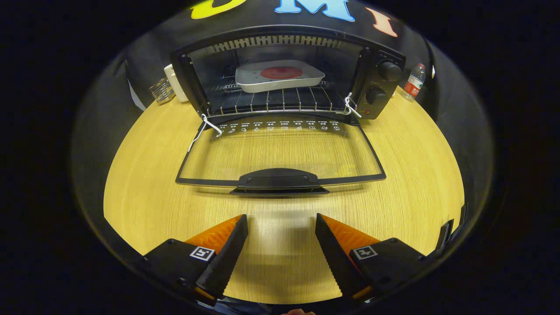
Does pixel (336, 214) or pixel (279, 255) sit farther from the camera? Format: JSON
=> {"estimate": "pixel (336, 214)"}
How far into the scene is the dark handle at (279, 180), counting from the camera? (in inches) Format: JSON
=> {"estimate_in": 5.7}
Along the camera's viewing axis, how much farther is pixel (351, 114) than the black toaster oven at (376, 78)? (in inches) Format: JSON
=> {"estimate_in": 2.6}
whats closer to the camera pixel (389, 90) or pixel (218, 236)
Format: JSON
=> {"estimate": "pixel (218, 236)"}
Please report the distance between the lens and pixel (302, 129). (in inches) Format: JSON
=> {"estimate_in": 8.4}
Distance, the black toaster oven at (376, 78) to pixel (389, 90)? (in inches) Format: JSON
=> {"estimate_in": 1.5}
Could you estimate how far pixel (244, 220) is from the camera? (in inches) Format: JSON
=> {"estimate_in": 5.2}
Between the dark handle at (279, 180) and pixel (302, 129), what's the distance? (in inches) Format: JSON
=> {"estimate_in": 4.3}
